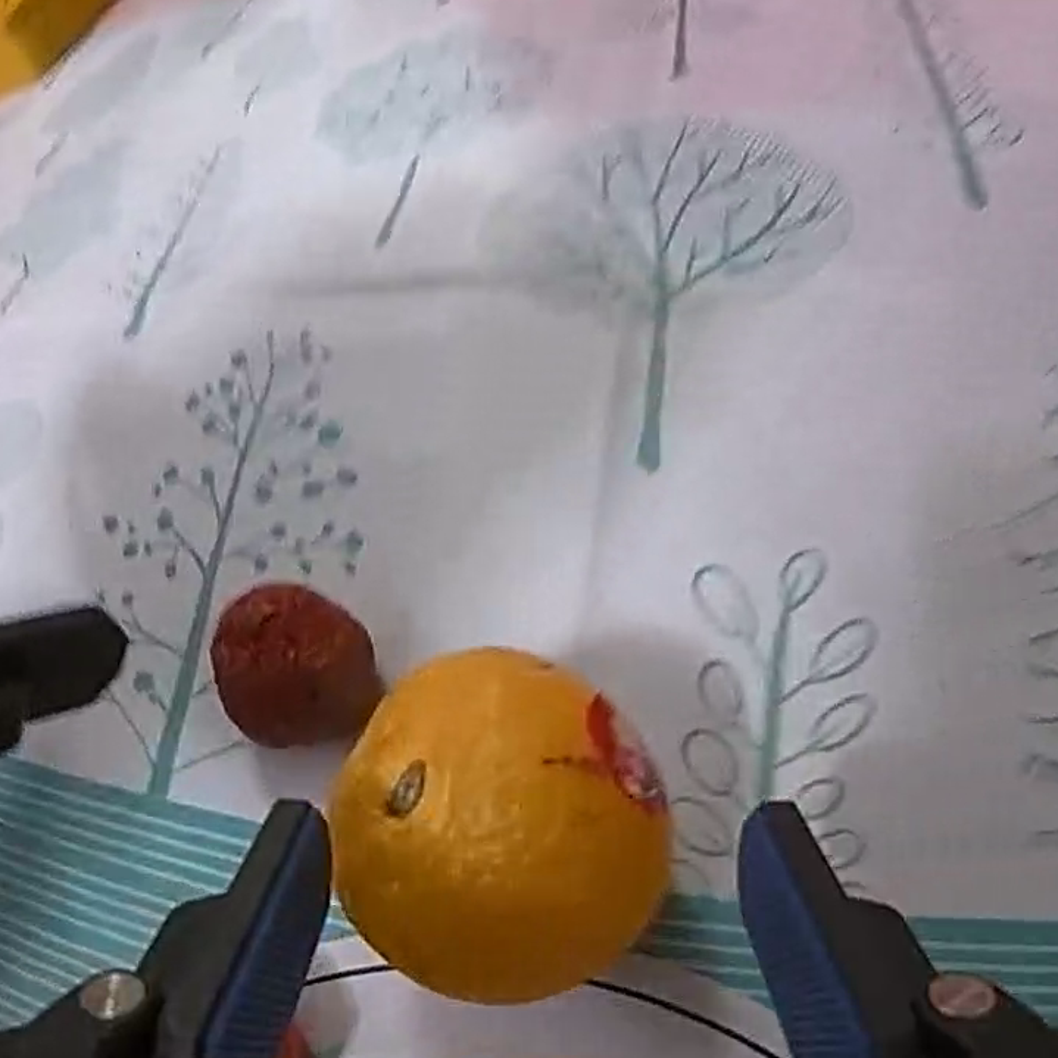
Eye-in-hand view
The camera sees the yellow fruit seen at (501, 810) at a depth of 11.6 cm.
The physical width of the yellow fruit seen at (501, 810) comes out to 5.0 cm.
